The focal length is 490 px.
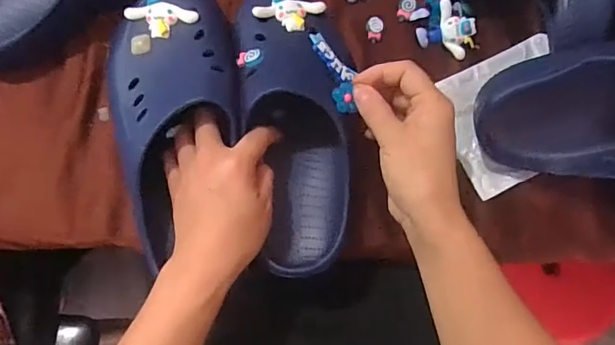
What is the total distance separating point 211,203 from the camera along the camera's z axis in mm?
361

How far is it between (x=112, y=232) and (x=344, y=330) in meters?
0.230

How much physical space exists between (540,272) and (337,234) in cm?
55.5

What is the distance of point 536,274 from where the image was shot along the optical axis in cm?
81.2

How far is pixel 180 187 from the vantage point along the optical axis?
1.267 ft

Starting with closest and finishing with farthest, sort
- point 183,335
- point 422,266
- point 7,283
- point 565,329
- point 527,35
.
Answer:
point 183,335
point 422,266
point 527,35
point 7,283
point 565,329

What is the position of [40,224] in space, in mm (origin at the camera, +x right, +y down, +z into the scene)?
(-240, 47, 428)

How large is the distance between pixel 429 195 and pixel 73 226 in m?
0.307

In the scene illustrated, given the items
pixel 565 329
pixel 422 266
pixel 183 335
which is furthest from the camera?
pixel 565 329

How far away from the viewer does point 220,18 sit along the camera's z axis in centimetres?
43.2

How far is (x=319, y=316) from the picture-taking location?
17.86 inches

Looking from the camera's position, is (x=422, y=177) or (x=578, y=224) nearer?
(x=422, y=177)

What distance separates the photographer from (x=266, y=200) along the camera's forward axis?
1.223ft

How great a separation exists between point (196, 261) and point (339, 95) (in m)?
0.170

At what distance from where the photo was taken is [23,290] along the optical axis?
0.552 metres

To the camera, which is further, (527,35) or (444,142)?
(527,35)

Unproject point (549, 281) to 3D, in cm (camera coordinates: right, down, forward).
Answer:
(39.3, 17.8, 80.5)

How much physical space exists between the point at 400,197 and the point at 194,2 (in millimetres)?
248

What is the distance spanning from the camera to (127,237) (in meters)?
0.439

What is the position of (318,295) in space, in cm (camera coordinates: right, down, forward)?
(1.0, 11.6, 45.6)

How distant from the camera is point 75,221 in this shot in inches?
16.82

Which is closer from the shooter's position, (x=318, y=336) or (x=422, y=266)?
(x=422, y=266)

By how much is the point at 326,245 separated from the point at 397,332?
0.356ft
